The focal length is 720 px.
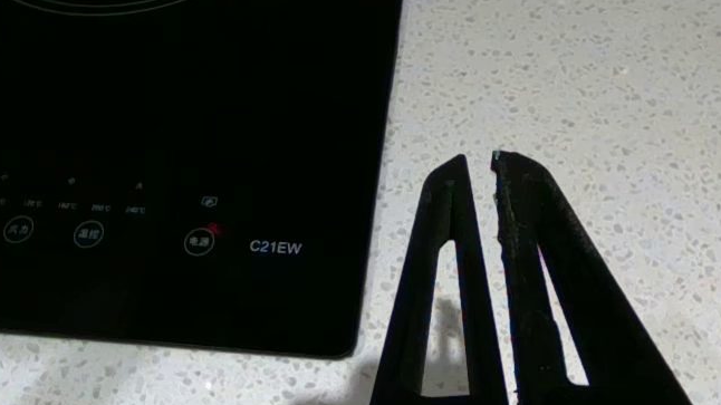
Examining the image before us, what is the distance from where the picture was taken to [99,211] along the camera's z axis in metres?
0.311

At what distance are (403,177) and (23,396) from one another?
16.8 centimetres

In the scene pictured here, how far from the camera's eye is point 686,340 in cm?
26.4

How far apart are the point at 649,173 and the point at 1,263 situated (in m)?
0.270

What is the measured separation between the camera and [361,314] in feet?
0.922

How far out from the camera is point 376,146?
1.025 ft

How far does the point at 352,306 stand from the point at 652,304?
11.7cm

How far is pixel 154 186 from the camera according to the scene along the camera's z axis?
314 mm

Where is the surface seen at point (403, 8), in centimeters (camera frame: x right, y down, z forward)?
(2.3, -9.6, 35.4)

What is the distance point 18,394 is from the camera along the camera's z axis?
28.4 centimetres

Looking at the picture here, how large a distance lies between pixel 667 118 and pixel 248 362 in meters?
0.207

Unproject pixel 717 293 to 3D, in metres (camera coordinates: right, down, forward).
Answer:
(0.141, 0.036, 0.271)

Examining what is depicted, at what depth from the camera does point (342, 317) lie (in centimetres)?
27.9

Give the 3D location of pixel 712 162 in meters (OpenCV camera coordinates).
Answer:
(0.154, -0.017, 0.298)

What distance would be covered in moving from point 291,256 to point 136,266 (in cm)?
6.2

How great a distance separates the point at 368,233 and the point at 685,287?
12.8cm

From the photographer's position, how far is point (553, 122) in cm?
31.6

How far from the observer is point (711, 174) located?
295 mm
